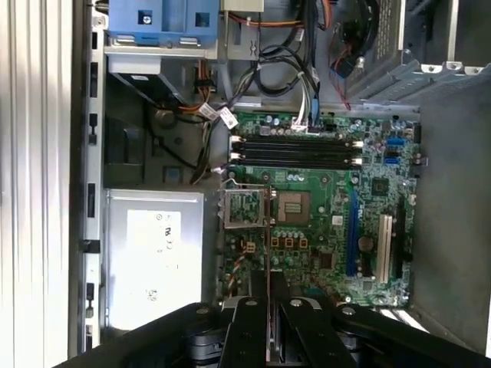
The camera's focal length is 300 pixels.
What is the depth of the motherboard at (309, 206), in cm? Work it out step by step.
Actual size ≈ 24.8 cm
Endpoints: (221, 201), (413, 213)
Size in pixels = √((413 − 221)² + (213 − 201)²) = 192 px
Depth = focal length × actual size ÷ size in pixels = 300 × 24.8 ÷ 192 = 38.8 cm
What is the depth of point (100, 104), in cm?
23.2
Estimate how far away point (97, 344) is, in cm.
23.7
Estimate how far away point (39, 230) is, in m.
0.404
